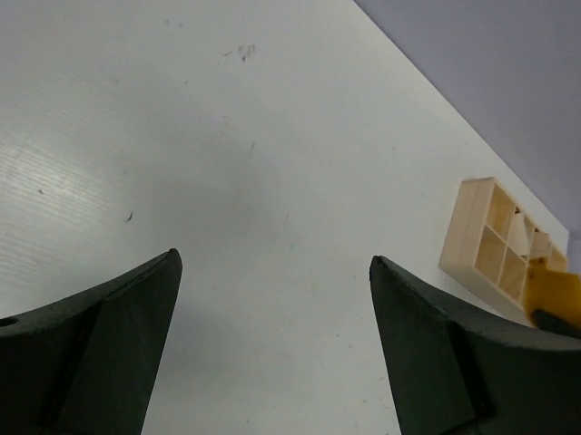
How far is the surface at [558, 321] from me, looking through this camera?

approximately 379 millimeters

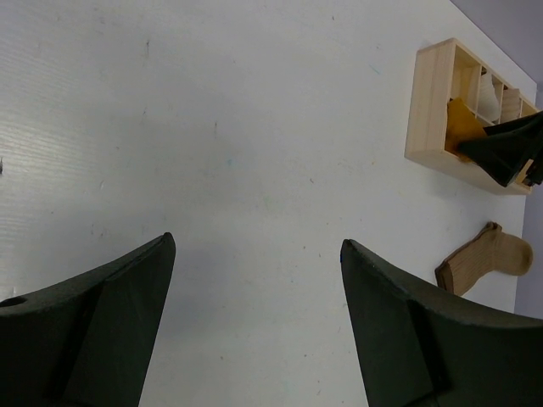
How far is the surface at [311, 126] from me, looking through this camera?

approximately 372 millimeters

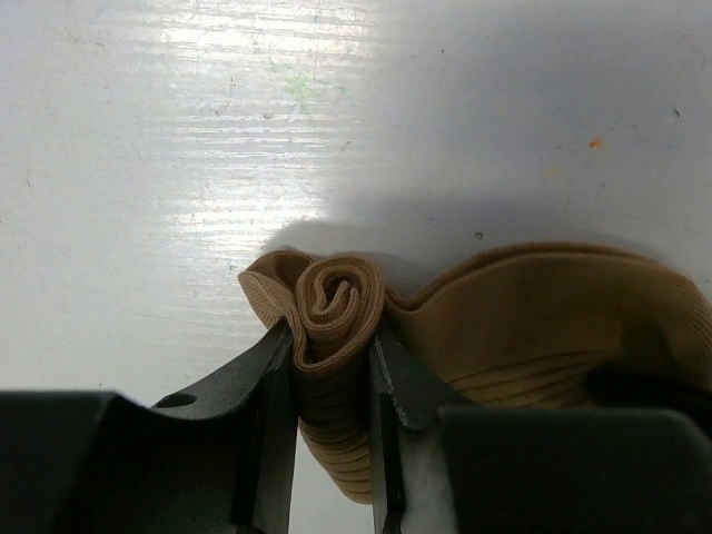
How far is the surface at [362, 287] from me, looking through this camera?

approximately 134 millimeters

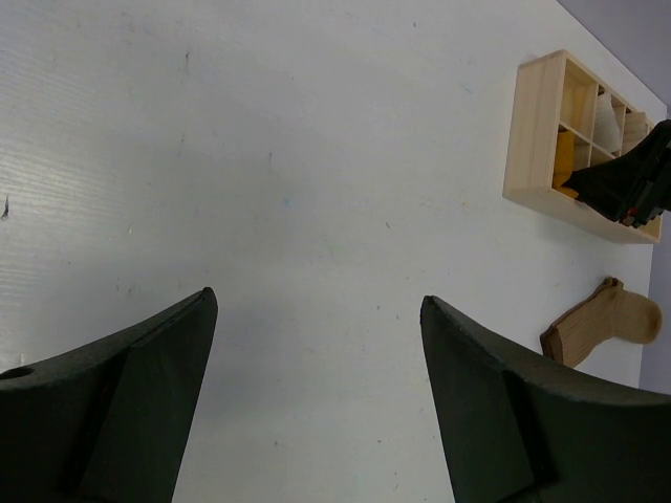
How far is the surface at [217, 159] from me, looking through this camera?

approximately 288 millimeters

